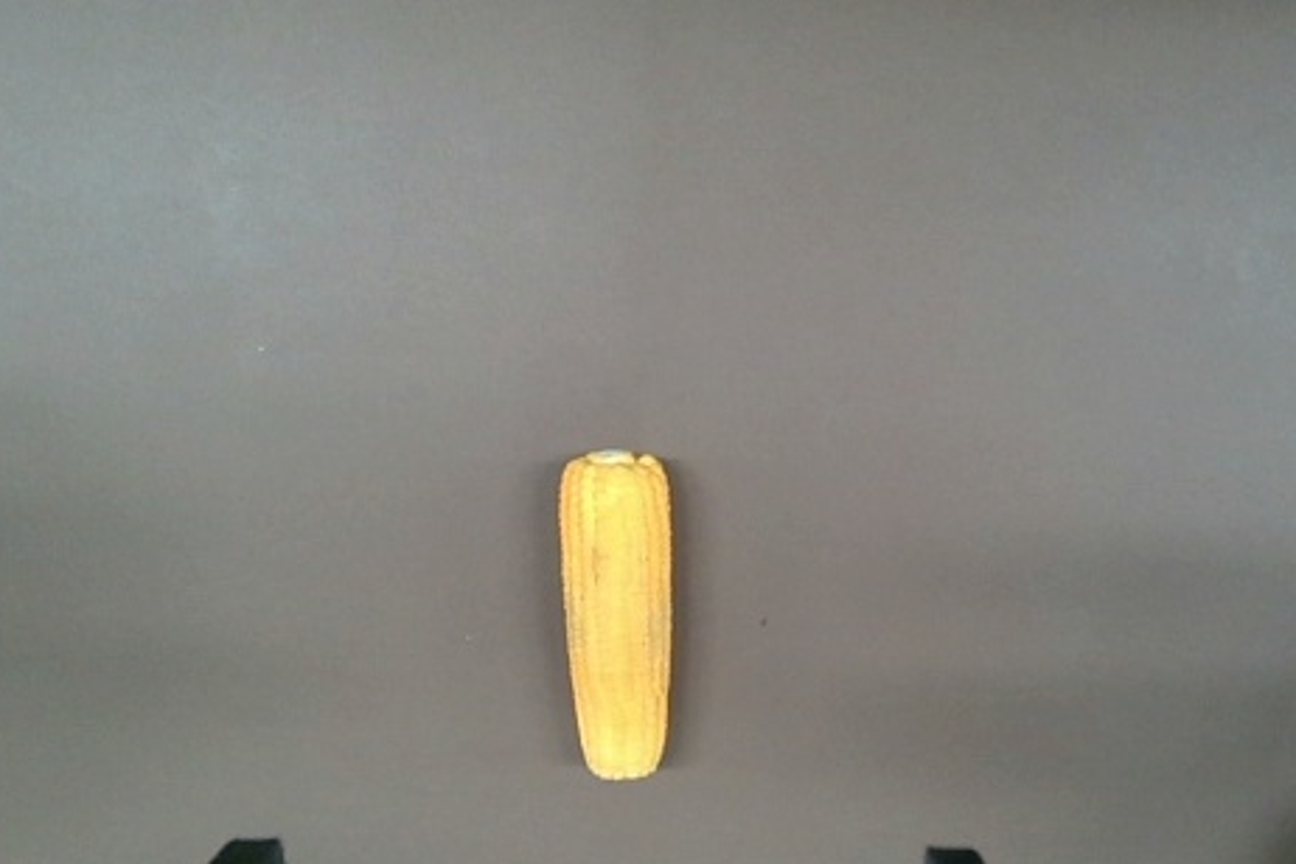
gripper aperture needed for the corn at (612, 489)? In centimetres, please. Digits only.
4.6

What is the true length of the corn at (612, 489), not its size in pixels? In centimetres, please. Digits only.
15.6

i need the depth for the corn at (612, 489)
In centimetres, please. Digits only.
48.8

